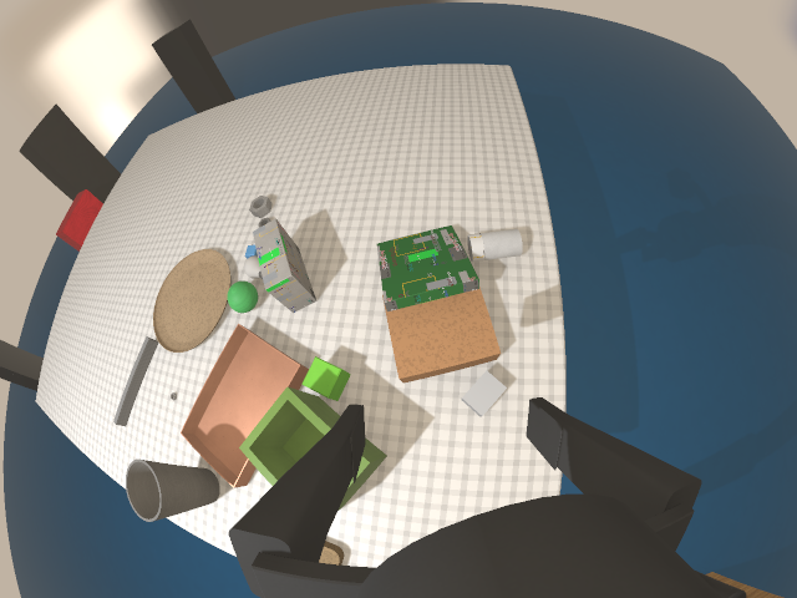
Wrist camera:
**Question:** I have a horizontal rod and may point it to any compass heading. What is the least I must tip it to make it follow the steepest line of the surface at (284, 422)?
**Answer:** 90°.

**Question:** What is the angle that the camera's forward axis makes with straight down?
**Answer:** 25°.

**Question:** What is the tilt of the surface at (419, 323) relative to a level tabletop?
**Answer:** 0°.

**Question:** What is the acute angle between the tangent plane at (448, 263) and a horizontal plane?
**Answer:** 22°.

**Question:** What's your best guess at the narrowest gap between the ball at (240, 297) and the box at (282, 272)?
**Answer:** 1.4 inches.

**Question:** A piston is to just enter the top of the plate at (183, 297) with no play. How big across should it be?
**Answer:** 6.8 inches.

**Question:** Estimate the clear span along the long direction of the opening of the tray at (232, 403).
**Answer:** 6.6 inches.

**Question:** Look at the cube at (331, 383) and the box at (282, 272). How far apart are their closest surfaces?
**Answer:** 3.1 inches.

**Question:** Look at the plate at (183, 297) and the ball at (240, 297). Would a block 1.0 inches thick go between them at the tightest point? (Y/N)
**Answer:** N.

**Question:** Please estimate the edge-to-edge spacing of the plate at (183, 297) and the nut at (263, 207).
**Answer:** 3.3 inches.

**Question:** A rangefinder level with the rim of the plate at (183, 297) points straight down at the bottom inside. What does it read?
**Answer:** 0.4 inches.

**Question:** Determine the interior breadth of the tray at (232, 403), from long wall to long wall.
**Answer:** 4.2 inches.

